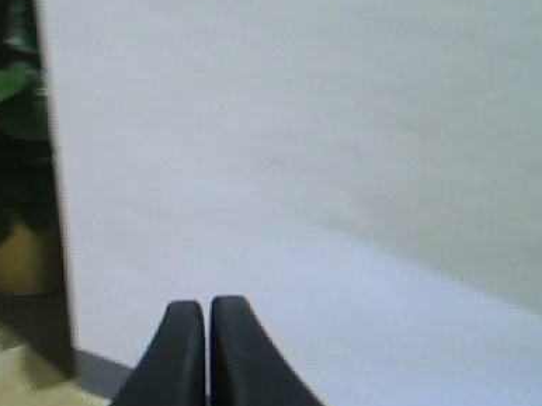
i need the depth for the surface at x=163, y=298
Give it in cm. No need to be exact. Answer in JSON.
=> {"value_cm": 134}
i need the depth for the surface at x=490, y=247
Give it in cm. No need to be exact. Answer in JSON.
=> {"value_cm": 105}
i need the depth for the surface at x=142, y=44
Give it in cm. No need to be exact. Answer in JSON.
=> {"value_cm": 112}
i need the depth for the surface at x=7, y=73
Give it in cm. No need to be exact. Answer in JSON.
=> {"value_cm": 135}
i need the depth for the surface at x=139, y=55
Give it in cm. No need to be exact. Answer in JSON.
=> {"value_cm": 113}
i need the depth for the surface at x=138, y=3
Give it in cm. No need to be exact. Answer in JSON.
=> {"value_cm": 109}
